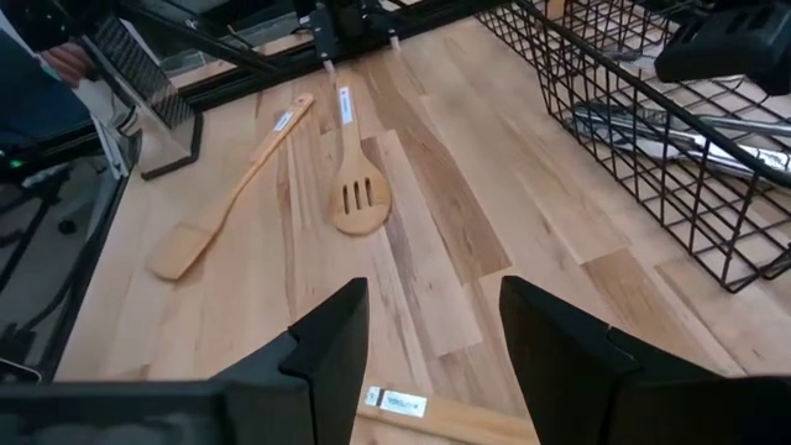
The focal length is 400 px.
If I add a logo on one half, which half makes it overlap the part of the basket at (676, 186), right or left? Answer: Right.
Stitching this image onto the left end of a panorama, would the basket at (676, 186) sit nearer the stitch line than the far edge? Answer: Yes.
